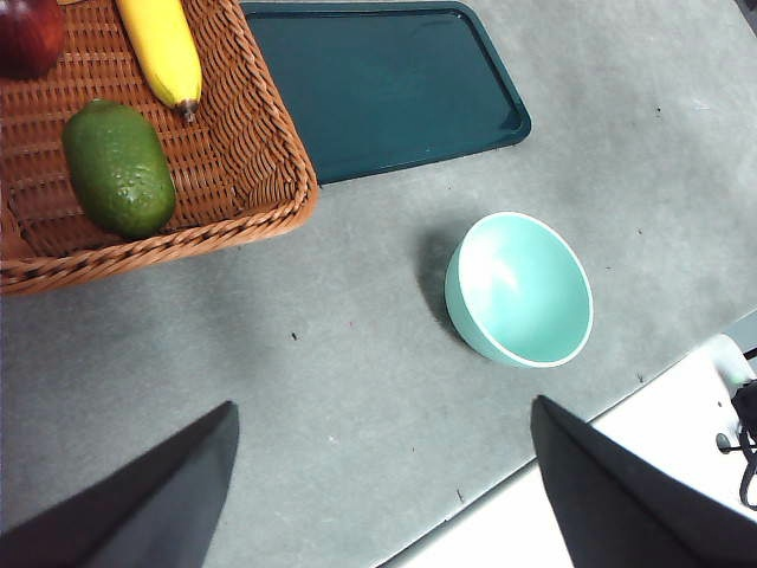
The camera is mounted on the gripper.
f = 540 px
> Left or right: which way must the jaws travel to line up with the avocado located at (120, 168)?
left
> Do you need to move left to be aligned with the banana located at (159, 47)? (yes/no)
Yes
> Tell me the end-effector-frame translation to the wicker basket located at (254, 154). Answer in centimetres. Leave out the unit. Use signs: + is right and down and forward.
[-8.9, -2.7, 25.9]
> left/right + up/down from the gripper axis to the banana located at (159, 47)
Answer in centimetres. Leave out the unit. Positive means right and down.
[-14.6, -9.2]
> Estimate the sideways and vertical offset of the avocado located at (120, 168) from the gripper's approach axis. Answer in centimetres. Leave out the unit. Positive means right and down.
[-14.4, -2.8]
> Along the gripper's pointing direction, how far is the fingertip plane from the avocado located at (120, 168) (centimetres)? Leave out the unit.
18.7
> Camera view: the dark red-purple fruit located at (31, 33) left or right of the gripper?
left
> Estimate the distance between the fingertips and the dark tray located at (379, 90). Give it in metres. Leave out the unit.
0.401
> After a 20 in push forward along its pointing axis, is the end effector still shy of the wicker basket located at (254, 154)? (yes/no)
No
